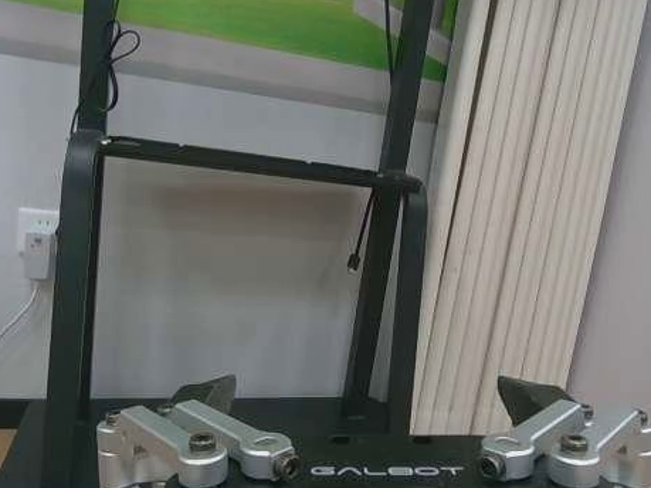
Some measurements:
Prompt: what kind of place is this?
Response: indoors, by a wall

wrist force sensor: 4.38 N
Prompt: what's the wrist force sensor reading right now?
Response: the wrist force sensor reads 4.38 N.

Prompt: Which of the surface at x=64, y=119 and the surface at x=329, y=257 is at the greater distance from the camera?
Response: the surface at x=329, y=257

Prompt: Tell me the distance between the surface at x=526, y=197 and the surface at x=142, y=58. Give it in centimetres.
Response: 75.7 centimeters

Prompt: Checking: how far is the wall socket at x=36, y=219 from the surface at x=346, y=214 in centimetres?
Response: 58.0 centimeters

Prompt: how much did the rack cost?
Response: i can't tell the rack's price from a photo.

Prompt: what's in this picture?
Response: a black metal frame stands by a pale wall with a plugged-in adapter on the left and cream vertical folds or slats on the right, with silver gripper linkages and a galbot label at the bottom.

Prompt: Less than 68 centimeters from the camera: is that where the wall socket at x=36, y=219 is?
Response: no

